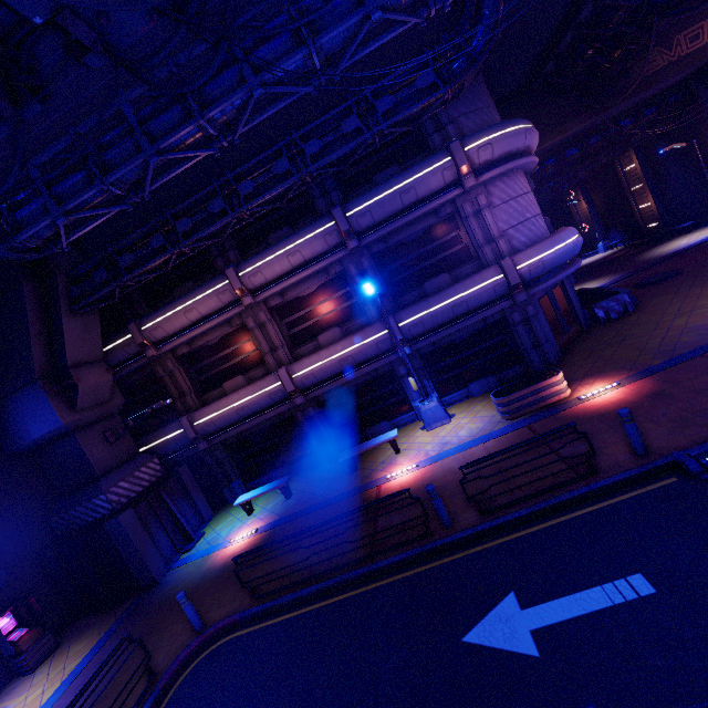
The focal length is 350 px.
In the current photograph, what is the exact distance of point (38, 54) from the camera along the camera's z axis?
702 cm

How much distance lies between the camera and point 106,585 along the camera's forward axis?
12.7 m

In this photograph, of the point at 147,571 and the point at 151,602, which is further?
the point at 147,571

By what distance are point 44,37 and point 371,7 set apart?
6.26m

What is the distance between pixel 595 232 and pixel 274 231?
36463 millimetres

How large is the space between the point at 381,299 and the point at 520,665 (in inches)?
434

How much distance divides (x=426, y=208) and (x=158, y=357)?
13335 millimetres

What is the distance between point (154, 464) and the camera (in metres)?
15.3

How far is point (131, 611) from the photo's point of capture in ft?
37.5

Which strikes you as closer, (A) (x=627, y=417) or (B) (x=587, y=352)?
(A) (x=627, y=417)

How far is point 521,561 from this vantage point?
6617 mm

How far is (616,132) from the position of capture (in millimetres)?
23109

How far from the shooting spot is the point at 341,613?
7.49m

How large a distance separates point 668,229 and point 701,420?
90.1ft

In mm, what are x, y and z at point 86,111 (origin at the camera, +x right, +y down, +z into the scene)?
(-6550, -5954, 8680)

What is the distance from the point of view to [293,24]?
5.85 metres

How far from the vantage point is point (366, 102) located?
10.9 metres

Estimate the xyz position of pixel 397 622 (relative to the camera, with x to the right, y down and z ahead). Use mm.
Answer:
(819, 5029, 6637)

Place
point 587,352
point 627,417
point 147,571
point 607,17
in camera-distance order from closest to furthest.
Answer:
point 627,417 < point 147,571 < point 587,352 < point 607,17

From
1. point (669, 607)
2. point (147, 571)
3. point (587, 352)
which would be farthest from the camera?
point (587, 352)

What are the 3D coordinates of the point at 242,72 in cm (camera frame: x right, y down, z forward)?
(-210, -533, 670)

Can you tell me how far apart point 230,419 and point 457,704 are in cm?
1281

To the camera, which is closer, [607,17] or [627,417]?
[627,417]
